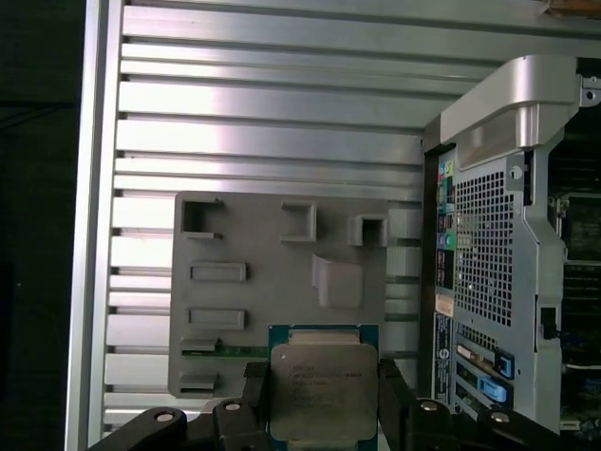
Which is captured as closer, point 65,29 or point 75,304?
point 75,304

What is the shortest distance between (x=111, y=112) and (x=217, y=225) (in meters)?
0.161

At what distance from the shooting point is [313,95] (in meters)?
0.399

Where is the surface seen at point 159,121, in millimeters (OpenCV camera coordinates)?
(-146, -108, 389)

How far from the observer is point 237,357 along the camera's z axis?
14.78 inches

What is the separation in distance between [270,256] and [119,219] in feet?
0.522

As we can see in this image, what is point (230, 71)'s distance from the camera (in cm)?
39.5

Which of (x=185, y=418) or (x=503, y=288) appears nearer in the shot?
(x=185, y=418)

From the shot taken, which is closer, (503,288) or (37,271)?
(503,288)

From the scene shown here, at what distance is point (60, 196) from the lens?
119.6cm

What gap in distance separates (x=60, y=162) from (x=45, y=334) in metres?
0.548

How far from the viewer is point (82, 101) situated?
0.385 metres

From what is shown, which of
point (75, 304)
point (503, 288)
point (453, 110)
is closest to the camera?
point (503, 288)

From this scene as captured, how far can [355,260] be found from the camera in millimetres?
390

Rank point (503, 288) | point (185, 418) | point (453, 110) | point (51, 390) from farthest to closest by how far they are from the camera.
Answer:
point (51, 390), point (453, 110), point (503, 288), point (185, 418)

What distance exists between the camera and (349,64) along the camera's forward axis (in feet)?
1.320

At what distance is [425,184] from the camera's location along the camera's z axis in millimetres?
385

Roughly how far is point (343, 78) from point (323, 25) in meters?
0.061

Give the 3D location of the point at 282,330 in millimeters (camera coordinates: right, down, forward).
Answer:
(-8, 45, 160)

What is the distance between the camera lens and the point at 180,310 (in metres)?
0.376

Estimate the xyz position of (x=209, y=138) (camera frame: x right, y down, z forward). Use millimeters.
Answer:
(-94, -91, 391)

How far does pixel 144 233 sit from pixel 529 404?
1.167 ft

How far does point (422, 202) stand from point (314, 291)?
14.9 centimetres
